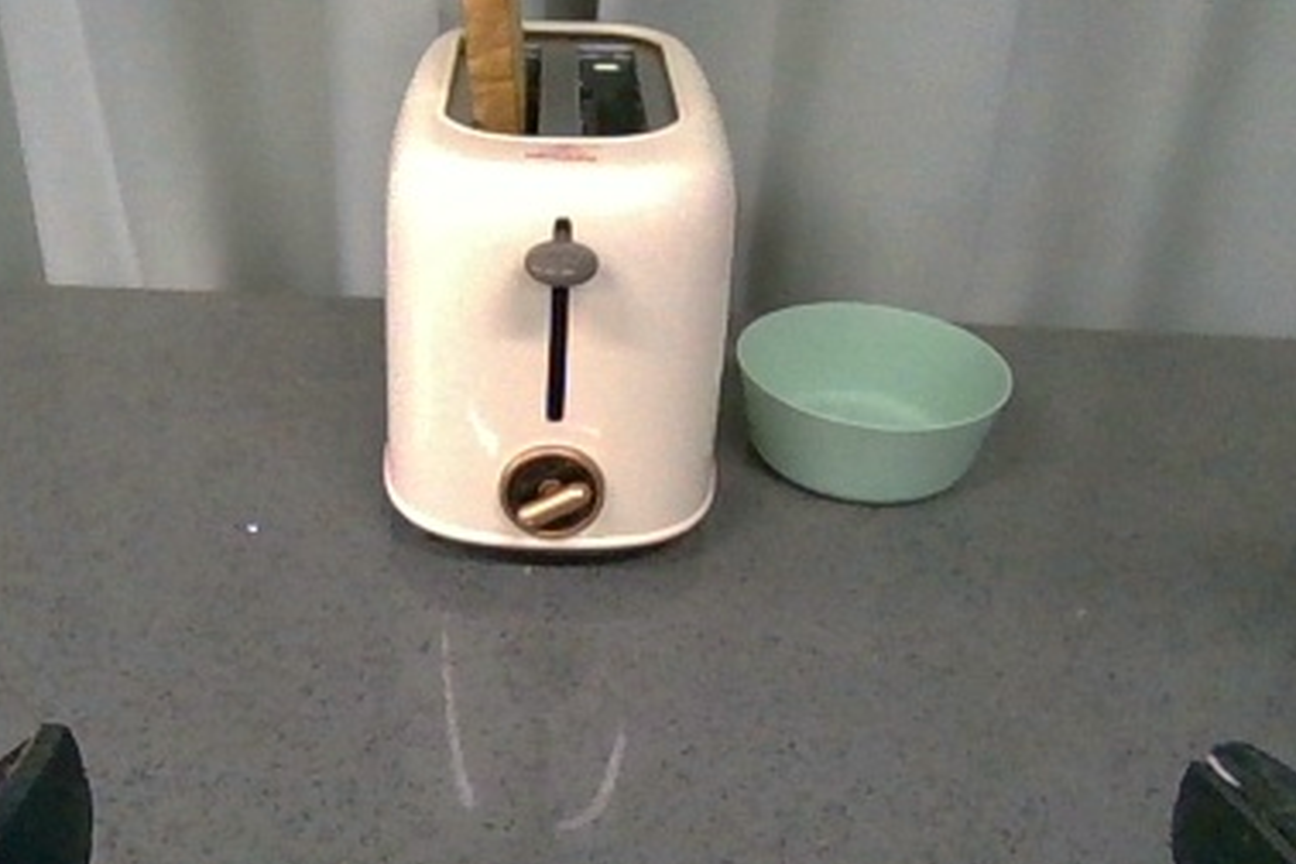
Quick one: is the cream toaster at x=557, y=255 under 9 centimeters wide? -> no
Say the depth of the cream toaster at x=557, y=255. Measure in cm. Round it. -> 45 centimeters
